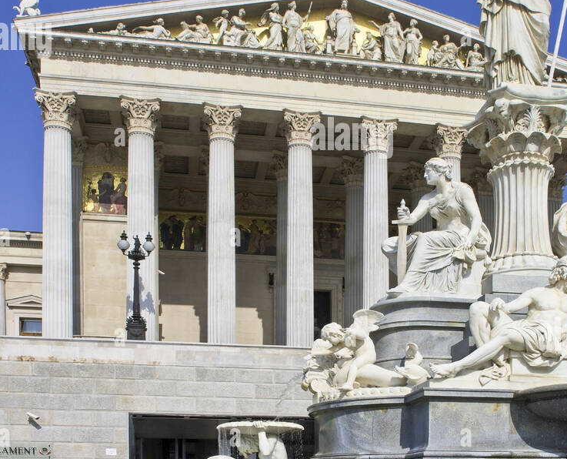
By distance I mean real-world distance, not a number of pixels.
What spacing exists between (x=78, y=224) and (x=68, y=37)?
8201mm

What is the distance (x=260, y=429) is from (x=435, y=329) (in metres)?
3.15

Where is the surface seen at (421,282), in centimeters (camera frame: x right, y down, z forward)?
(180, 69, 1491)

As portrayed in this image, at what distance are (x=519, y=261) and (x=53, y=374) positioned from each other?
19.4 m

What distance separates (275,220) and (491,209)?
12.1 m

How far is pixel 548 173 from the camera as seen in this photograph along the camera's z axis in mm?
15204

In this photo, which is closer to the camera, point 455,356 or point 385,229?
point 455,356

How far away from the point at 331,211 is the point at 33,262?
1622cm

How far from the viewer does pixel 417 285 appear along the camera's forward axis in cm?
1489

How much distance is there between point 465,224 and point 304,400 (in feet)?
58.6

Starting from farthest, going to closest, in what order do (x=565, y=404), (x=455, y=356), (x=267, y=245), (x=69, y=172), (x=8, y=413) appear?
(x=267, y=245) → (x=69, y=172) → (x=8, y=413) → (x=455, y=356) → (x=565, y=404)

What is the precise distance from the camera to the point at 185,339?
50695mm

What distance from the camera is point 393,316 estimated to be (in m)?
14.5

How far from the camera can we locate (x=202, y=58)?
43683mm

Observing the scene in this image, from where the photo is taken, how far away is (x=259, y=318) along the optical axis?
52.1 m

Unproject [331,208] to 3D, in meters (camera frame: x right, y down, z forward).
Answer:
(2.31, -1.01, 54.60)

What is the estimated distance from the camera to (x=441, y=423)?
463 inches

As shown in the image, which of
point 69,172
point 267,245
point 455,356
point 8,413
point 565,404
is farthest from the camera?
point 267,245

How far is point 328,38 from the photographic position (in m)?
45.5

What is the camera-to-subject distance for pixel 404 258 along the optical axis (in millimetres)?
15553

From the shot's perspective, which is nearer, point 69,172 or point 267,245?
point 69,172

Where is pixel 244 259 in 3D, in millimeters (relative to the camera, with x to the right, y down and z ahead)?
(-1775, 1339, 52355)

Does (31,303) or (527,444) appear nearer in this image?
(527,444)
